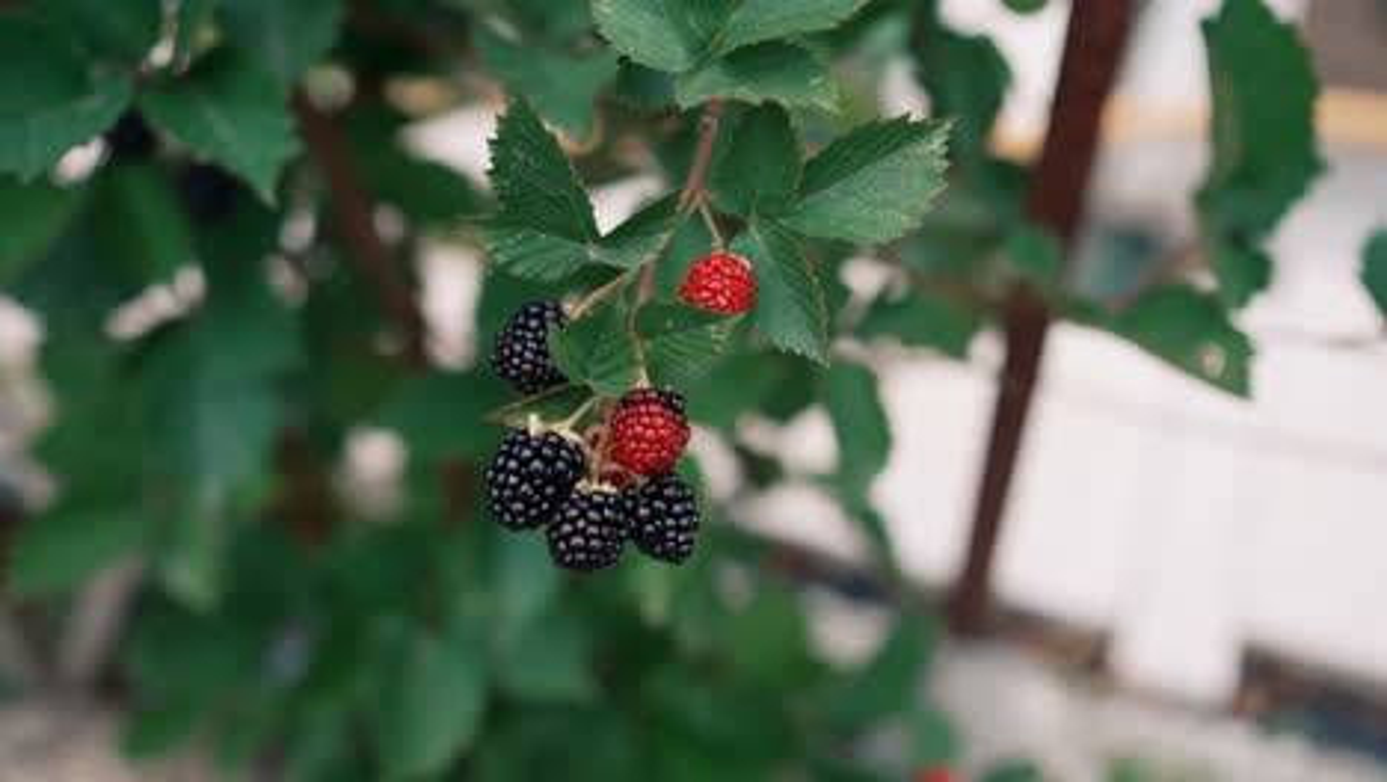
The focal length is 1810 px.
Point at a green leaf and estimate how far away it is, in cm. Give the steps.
Position in the image: (872, 182)
Endpoints: (789, 226), (946, 137)
Span in pixels = sqrt((946 - 789)**2 + (226 - 137)**2) = 180 px
Physical span ~ 3.9 cm
Distance = focal length * physical span / span in pixels = 1810 * 3.9 / 180 = 39.2 cm
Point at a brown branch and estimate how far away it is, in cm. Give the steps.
Position in the image: (363, 226)
Endpoints: (300, 93), (425, 365)
Span in pixels = sqrt((425 - 300)**2 + (365 - 93)**2) = 299 px
Physical span ~ 10.5 cm
Distance = focal length * physical span / span in pixels = 1810 * 10.5 / 299 = 63.6 cm
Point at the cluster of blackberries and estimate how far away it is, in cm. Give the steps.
Position in the image: (591, 466)
Endpoints: (496, 336), (665, 561)
Span in pixels = sqrt((665 - 496)**2 + (561 - 336)**2) = 281 px
Physical span ~ 5.9 cm
Distance = focal length * physical span / span in pixels = 1810 * 5.9 / 281 = 38.0 cm
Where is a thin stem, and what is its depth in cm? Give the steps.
Position in the image: (700, 155)
Endpoints: (686, 211), (715, 102)
Span in pixels = sqrt((715 - 686)**2 + (211 - 102)**2) = 113 px
Physical span ~ 2.6 cm
Distance = focal length * physical span / span in pixels = 1810 * 2.6 / 113 = 41.6 cm
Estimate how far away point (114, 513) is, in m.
0.767
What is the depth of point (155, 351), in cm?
66.9
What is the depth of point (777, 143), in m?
0.399
